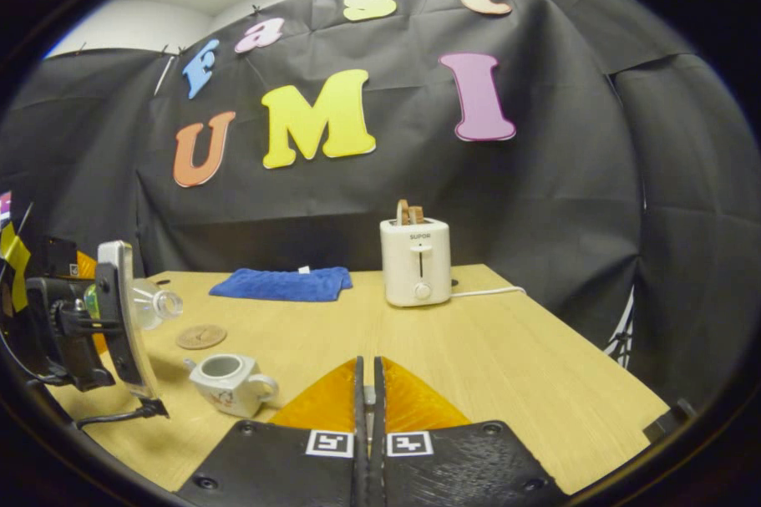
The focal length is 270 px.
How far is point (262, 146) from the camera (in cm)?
74.3
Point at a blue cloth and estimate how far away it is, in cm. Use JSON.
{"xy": [320, 285], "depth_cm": 61.8}
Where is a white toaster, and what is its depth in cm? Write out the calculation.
Pixel: (416, 245)
Opposite edges: (383, 263), (450, 260)
Size in the image = √((450 - 383)² + (263 - 260)²) = 67 px
Real size ≈ 12.1 cm
Distance from the camera = focal length · real size / size in the image = 270 · 12.1 / 67 = 48.8 cm
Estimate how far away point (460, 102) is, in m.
0.558
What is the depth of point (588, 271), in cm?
50.6
